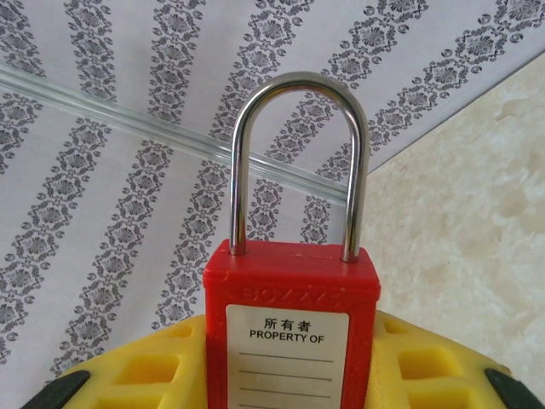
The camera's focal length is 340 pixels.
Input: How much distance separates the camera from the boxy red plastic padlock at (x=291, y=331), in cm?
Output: Approximately 7.6cm.
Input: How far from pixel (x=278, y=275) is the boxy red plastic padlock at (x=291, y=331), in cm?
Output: Approximately 1.4cm.
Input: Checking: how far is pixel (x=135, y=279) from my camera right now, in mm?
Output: Approximately 638mm.
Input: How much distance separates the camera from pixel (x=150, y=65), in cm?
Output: Approximately 59.3cm.
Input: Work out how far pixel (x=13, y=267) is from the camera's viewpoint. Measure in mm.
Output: Approximately 571mm.
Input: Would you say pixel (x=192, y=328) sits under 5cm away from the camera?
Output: No.
